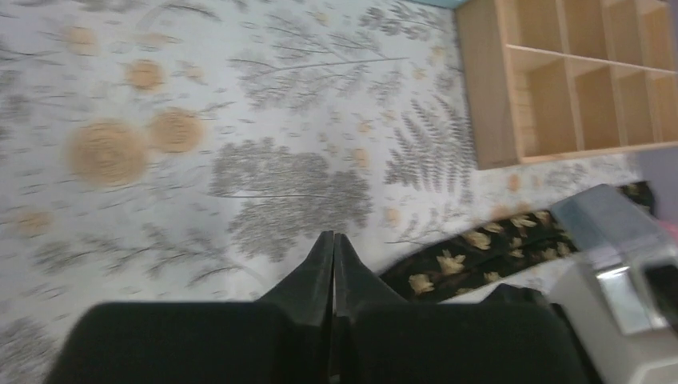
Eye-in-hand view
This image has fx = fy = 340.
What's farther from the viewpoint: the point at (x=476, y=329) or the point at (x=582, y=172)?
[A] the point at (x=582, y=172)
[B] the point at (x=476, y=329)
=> A
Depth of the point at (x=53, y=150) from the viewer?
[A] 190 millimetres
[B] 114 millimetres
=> A
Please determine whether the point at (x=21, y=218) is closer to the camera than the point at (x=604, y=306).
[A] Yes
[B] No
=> B
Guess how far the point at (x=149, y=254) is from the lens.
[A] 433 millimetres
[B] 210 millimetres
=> B
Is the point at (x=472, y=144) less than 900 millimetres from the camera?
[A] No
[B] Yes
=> B
